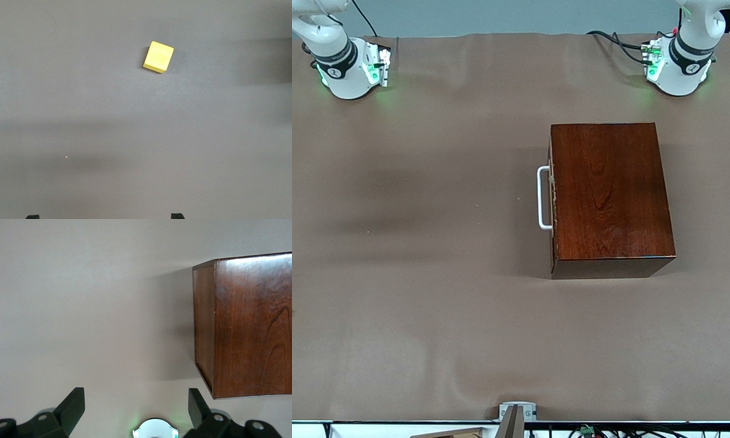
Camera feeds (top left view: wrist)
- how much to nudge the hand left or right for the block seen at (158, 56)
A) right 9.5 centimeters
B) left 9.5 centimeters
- A)
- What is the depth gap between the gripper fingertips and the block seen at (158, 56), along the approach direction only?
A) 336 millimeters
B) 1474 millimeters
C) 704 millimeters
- A)
